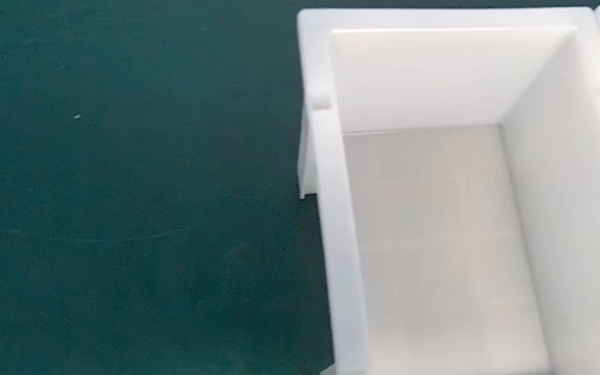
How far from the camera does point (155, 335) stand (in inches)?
9.14

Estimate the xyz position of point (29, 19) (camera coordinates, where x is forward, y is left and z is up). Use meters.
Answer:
(0.277, 0.125, 0.074)

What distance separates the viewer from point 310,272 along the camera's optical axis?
0.240 m

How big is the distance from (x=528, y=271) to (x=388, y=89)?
108mm

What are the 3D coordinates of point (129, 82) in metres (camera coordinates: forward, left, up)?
(0.268, 0.078, 0.046)

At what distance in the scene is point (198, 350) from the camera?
0.755ft

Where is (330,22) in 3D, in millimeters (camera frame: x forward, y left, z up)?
(192, -12, 55)

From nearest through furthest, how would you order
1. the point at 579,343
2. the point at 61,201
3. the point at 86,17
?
1. the point at 579,343
2. the point at 61,201
3. the point at 86,17

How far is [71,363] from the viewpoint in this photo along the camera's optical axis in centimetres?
22.8

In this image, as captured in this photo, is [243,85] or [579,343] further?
[243,85]

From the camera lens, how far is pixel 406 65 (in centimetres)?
21.3

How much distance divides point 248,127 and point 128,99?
0.057m

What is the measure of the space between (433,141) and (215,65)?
0.115 m

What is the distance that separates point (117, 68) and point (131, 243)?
0.082 metres

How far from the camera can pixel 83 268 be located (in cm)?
24.1

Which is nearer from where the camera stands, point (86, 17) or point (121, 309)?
point (121, 309)

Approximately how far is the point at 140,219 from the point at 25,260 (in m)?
0.047

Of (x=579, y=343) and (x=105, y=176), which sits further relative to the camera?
(x=105, y=176)

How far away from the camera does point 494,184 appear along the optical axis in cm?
25.3

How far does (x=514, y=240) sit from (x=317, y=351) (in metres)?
0.108

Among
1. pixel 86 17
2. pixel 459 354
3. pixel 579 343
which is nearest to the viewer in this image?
pixel 579 343

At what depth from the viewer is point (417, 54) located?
20.7 centimetres

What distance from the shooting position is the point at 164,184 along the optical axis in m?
0.253
